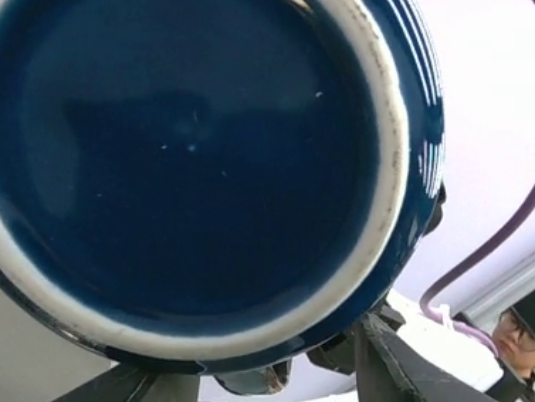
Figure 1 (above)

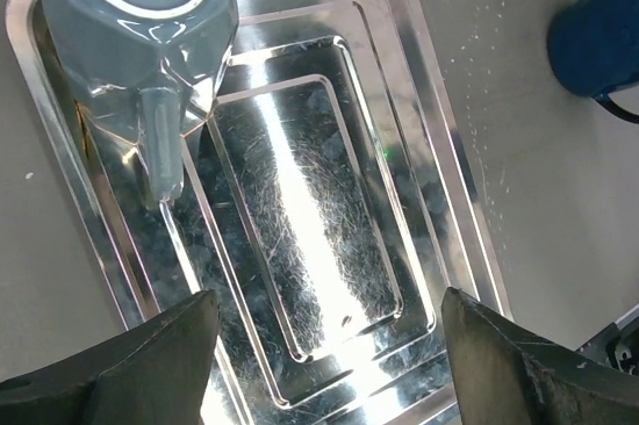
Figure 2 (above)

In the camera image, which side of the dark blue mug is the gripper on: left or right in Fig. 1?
right
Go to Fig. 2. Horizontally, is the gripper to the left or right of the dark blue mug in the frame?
left
